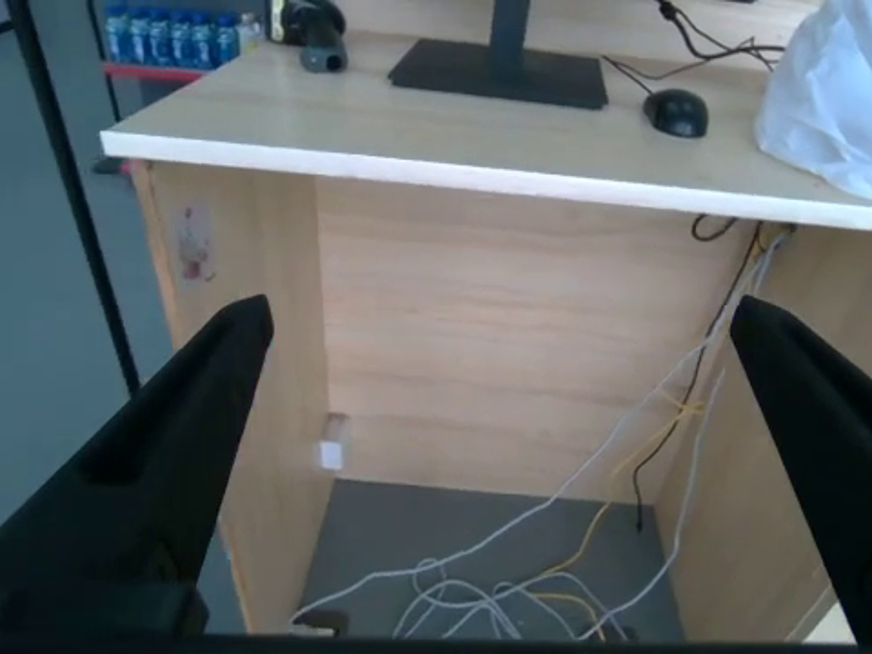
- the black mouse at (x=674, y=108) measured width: 5.6 cm.
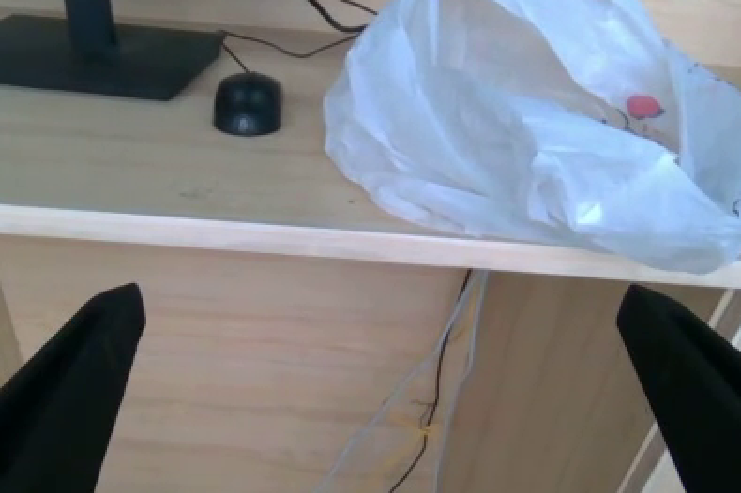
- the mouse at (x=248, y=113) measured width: 4.8 cm.
